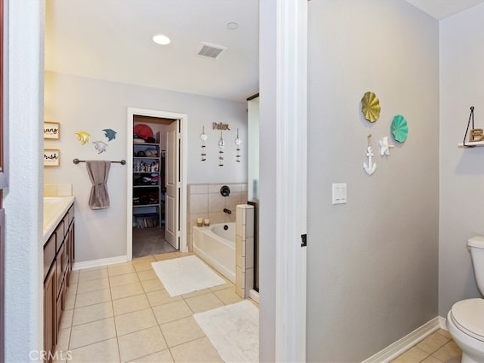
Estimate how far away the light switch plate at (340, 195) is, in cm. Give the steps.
Edge pixels: (339, 183), (339, 204)
True span ≈ 11.5 cm
Span in the image = 204 − 183 = 21 px
Focal length ≈ 240 px
Depth = focal length × true span ÷ span in the image = 240 × 11.5 ÷ 21 = 131.4 cm
